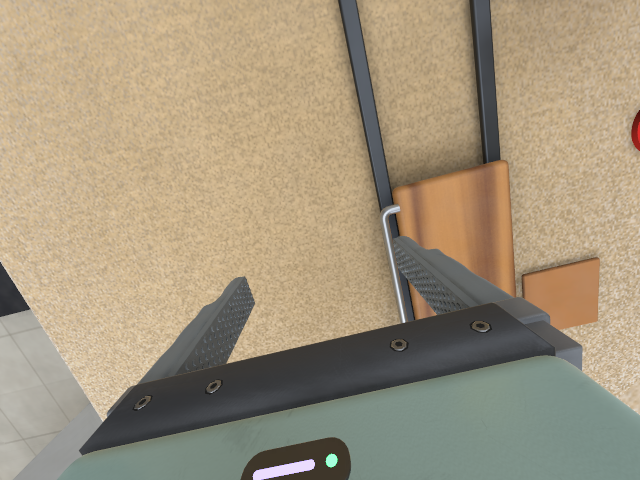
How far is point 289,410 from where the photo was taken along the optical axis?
0.176 feet

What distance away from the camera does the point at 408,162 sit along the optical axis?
29.7cm

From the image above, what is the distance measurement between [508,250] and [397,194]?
0.153 meters

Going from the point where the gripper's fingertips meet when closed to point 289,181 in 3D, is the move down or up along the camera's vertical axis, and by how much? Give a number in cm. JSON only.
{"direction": "up", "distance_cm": 9.5}

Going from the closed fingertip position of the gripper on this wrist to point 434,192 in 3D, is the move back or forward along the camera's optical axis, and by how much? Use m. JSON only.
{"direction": "forward", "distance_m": 0.093}

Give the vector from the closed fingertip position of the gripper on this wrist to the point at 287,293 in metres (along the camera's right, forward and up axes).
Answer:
(-0.046, 0.157, -0.050)

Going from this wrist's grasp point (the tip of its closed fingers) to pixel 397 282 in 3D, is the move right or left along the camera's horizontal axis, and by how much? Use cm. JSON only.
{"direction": "right", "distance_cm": 8.9}

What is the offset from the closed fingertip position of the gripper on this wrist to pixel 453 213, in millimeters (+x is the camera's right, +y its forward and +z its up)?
(152, 99, 54)

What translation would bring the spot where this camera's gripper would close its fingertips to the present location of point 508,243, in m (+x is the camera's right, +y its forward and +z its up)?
(0.222, 0.109, 0.020)

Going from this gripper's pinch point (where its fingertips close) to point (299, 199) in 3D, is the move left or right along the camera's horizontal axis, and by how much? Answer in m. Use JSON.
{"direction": "left", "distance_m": 0.027}

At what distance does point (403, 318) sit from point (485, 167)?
0.195m

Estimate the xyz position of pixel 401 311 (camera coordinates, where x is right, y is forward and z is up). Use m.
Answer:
(0.098, 0.298, -0.086)

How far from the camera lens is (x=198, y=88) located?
0.275m

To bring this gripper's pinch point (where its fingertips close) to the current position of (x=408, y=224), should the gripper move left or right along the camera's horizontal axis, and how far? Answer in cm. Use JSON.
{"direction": "right", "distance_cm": 10.1}

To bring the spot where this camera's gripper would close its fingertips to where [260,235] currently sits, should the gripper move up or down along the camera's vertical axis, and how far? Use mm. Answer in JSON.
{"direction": "up", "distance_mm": 30}

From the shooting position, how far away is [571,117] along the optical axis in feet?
0.936

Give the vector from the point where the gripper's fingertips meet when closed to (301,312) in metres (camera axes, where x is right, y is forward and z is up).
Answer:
(-0.027, 0.165, -0.079)

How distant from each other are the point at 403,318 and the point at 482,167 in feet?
0.635

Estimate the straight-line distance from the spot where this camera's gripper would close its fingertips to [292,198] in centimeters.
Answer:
14.9

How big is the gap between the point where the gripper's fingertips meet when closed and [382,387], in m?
0.131
